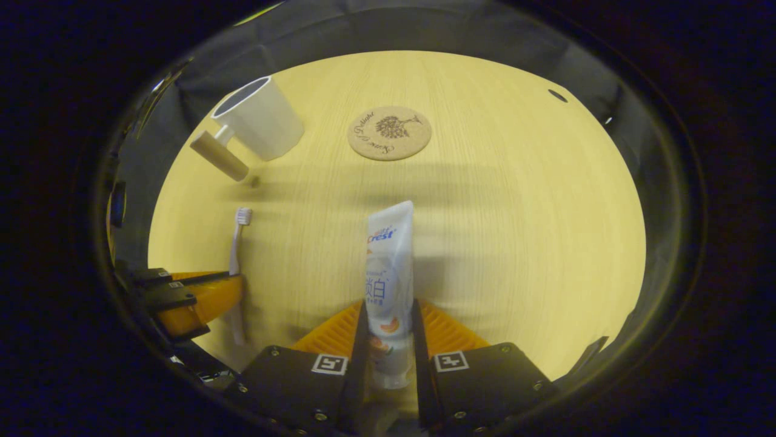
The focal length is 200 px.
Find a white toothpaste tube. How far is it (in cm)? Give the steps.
Position in the image: (388, 267)
Edges: (365, 295), (413, 295)
Size in pixels = 413 − 365 = 48 px
Real size ≈ 3.3 cm
Depth = focal length × real size / size in pixels = 200 × 3.3 / 48 = 13.8 cm
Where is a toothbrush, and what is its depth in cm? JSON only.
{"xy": [237, 255], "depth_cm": 17.3}
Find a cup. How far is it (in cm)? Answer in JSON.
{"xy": [261, 118], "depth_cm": 13.8}
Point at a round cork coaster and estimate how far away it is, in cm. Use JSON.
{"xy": [389, 133], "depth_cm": 20.3}
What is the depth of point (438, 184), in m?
0.182
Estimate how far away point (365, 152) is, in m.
0.197
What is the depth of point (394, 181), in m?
0.187
